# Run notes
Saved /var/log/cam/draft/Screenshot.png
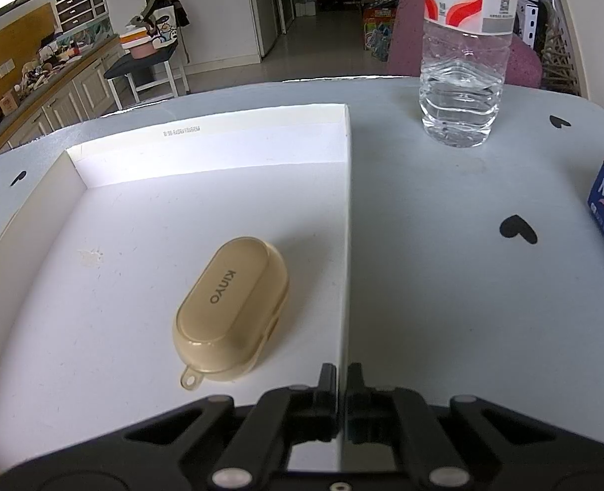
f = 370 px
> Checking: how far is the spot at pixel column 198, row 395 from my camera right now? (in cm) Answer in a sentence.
It's 17.5 centimetres away.
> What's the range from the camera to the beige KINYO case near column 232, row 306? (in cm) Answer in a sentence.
That's 16.4 centimetres.
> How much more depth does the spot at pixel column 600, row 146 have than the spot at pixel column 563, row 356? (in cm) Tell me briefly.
11.7 centimetres behind.
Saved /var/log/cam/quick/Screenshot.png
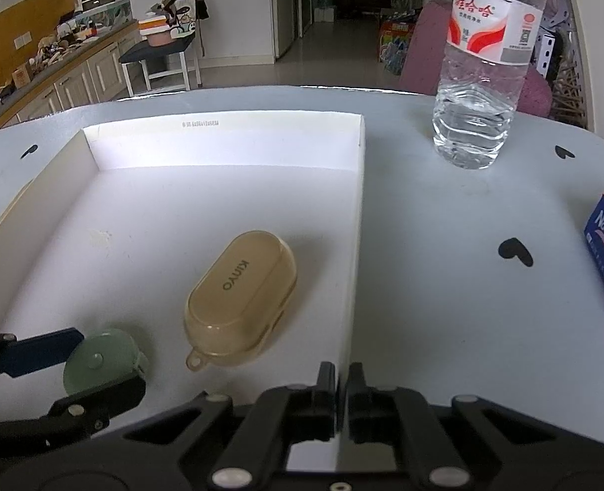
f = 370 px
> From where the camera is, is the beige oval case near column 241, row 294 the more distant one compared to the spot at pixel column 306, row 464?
Yes
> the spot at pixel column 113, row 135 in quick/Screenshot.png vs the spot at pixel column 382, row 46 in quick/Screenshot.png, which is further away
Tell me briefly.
Farther: the spot at pixel column 382, row 46 in quick/Screenshot.png
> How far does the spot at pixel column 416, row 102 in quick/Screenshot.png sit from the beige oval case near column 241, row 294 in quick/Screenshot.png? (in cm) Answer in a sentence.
They're about 32.7 centimetres apart.
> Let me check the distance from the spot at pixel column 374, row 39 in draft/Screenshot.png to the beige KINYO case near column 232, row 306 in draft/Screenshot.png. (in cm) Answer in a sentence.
That's roughly 268.4 centimetres.
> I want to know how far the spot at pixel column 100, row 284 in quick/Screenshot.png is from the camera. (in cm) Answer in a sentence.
The camera is 23.3 centimetres from the spot at pixel column 100, row 284 in quick/Screenshot.png.
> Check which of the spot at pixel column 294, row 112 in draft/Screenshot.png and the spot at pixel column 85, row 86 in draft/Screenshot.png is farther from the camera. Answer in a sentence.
It's the spot at pixel column 85, row 86 in draft/Screenshot.png.
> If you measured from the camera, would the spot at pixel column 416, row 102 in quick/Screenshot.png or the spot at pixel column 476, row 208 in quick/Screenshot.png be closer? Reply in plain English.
The spot at pixel column 476, row 208 in quick/Screenshot.png, I think.
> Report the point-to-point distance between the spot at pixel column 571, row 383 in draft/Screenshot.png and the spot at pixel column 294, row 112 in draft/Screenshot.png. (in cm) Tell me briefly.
Somewhere around 25.0 centimetres.
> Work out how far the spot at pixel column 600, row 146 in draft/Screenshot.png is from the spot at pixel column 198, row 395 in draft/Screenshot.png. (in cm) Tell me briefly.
Just about 40.7 centimetres.
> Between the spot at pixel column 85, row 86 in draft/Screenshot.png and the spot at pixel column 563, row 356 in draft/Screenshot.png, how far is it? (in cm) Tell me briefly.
Around 275.5 centimetres, point to point.
